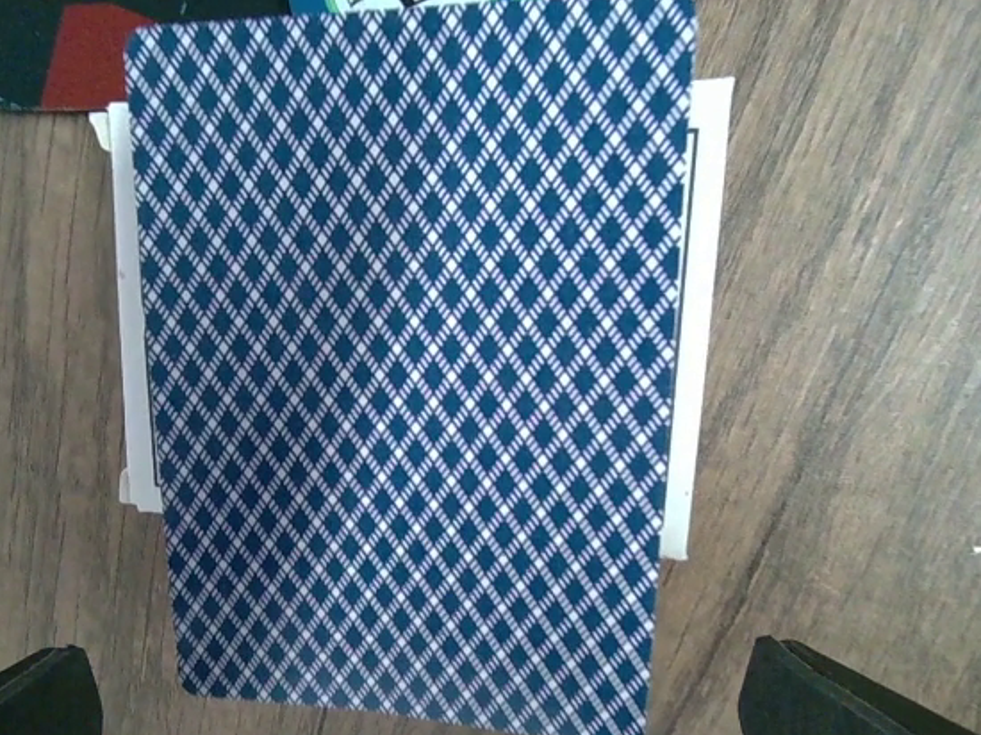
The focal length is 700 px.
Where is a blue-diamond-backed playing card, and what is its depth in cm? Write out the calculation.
Pixel: (407, 213)
Edges: (146, 343), (671, 374)
Size in pixels = sqrt((671 - 146)**2 + (374 - 343)**2) = 526 px
Actual size ~ 6.2 cm
Depth = focal length * actual size / size in pixels = 700 * 6.2 / 526 = 8.3 cm
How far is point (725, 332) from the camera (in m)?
0.110
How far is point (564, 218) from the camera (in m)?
0.074
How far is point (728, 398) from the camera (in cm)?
11.2
